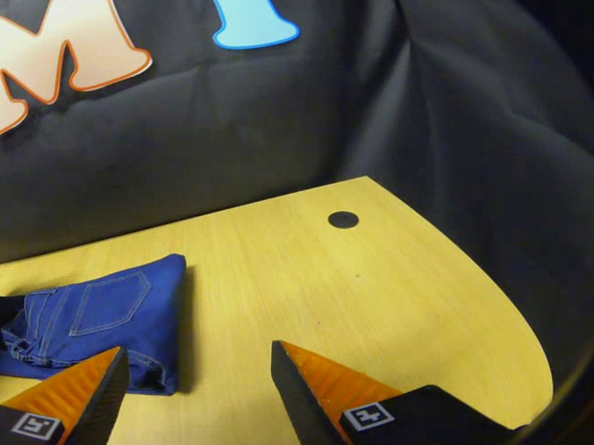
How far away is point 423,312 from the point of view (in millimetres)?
343

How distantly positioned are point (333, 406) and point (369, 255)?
0.38 m

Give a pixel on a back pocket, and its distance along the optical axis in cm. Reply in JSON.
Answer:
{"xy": [112, 301], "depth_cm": 33.4}

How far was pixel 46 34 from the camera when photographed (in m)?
0.26

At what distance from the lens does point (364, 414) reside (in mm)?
78

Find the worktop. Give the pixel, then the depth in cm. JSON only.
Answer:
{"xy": [340, 291], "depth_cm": 39.1}

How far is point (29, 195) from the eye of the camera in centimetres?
40.2

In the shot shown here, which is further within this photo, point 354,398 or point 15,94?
point 15,94

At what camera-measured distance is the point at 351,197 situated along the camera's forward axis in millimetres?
624

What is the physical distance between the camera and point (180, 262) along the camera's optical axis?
1.380ft

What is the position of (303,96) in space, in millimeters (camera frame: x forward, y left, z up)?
(556, -33, 295)

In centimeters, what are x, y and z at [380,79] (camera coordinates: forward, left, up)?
(62.5, -24.5, 39.6)

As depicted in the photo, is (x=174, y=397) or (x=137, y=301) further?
(x=137, y=301)

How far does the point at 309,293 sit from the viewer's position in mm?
392

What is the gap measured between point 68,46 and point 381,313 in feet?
2.35

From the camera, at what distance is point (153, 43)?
1.255 feet

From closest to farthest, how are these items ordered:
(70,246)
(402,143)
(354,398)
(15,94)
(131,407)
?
(354,398), (131,407), (15,94), (70,246), (402,143)

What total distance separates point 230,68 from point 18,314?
2.177 feet

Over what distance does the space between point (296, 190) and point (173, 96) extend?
0.36m
